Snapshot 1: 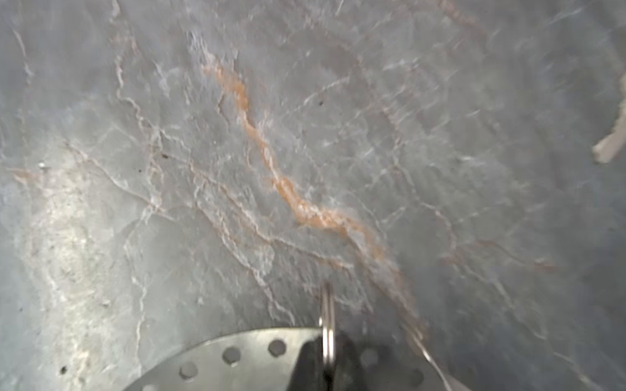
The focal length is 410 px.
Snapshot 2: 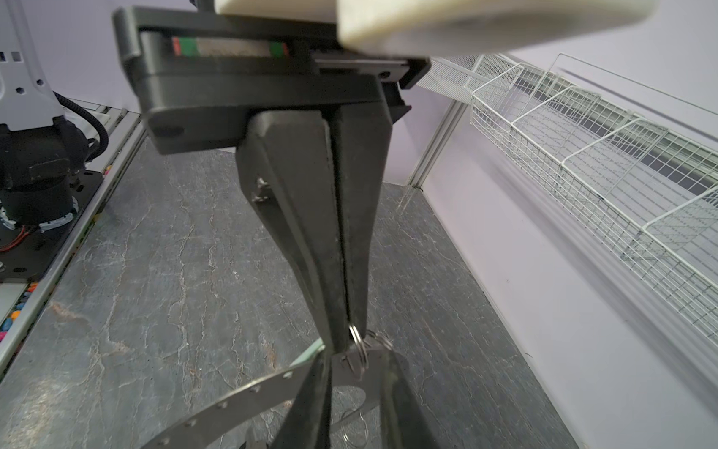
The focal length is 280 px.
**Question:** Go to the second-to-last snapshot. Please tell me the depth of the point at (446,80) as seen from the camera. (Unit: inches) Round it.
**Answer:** 7 inches

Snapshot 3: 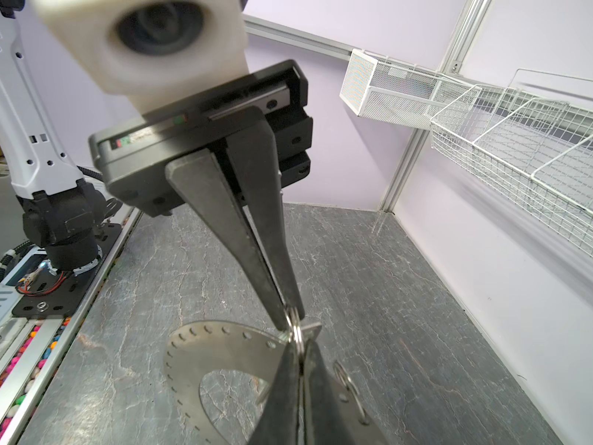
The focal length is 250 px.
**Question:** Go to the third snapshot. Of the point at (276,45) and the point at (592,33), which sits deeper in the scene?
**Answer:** the point at (276,45)

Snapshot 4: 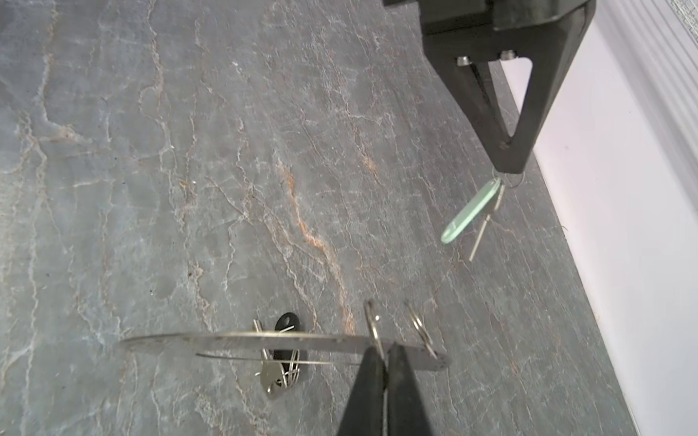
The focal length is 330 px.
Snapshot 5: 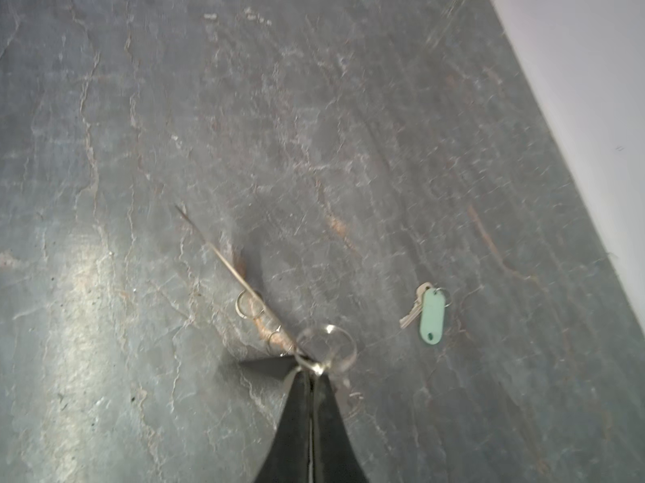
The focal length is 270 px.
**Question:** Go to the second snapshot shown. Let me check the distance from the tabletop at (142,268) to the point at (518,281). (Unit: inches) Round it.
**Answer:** 26 inches

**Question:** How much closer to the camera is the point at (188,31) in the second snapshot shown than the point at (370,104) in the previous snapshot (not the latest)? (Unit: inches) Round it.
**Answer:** 14 inches

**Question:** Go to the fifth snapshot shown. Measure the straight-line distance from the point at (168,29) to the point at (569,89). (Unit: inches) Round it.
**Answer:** 21 inches

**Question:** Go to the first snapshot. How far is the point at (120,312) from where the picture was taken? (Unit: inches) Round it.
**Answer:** 6 inches

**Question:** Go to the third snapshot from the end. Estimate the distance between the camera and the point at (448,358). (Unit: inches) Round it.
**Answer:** 18 inches

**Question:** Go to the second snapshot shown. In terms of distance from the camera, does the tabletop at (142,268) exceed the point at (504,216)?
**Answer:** nope

